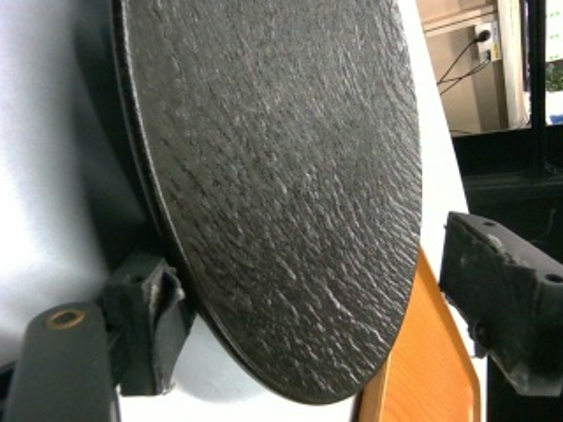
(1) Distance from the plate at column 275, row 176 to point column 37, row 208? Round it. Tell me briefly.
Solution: Around 6 cm, point to point.
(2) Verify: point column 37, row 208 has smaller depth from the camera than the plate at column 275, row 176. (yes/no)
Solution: Yes.
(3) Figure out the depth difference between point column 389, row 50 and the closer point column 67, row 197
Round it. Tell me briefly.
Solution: Approximately 11 cm.
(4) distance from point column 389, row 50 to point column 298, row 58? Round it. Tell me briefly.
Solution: 9 cm or so.
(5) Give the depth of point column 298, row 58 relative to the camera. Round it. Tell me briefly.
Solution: I'd say 13 cm.
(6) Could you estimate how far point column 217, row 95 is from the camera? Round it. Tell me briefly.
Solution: It's roughly 10 cm from the lens.
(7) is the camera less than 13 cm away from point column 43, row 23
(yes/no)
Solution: Yes.
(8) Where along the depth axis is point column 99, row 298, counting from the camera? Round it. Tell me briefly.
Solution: It's about 9 cm away.
